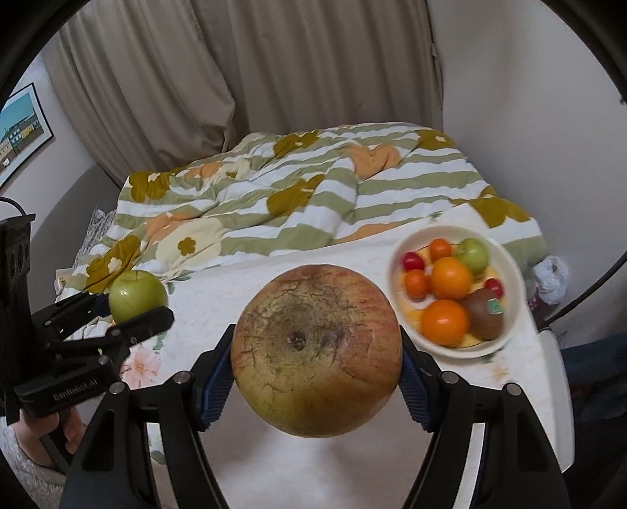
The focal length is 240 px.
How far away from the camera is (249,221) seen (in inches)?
29.00

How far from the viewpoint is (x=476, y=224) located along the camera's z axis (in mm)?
332

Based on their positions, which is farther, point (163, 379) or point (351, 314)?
point (163, 379)

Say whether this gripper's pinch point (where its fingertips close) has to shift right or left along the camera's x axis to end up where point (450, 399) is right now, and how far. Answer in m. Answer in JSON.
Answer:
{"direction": "right", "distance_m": 0.042}

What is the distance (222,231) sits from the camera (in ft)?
2.42

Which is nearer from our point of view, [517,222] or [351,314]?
[351,314]

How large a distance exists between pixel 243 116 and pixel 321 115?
43.8cm

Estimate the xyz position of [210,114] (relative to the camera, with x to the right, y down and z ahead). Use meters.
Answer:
(-0.527, -0.783, 0.964)

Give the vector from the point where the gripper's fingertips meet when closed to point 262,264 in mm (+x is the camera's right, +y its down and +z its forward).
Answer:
(-85, -43, 260)

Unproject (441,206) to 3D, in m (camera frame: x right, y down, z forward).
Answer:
(0.338, -0.162, 0.559)

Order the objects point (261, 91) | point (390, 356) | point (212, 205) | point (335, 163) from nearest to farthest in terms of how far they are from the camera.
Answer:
point (390, 356) → point (335, 163) → point (212, 205) → point (261, 91)

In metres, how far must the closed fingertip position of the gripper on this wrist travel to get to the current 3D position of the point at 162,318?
0.11

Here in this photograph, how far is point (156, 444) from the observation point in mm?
223

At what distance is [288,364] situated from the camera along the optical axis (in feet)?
0.25

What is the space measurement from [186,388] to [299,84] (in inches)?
54.21

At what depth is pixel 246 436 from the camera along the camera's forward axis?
228 mm

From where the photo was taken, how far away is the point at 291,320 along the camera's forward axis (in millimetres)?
83

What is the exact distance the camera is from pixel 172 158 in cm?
113.1

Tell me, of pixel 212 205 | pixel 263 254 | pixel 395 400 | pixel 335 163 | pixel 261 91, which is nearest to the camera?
pixel 395 400

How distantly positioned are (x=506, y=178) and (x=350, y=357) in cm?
104.3

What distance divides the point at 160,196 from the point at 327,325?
1.09 meters

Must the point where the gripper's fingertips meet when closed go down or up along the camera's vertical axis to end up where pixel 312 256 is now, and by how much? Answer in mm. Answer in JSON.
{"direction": "up", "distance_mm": 55}

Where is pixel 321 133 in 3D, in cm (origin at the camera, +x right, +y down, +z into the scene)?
(3.7, -64.8, 103.2)

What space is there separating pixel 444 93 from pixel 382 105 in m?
0.37

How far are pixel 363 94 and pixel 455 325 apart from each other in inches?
51.91

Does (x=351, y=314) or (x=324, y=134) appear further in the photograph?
(x=324, y=134)

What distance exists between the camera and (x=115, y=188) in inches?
45.29
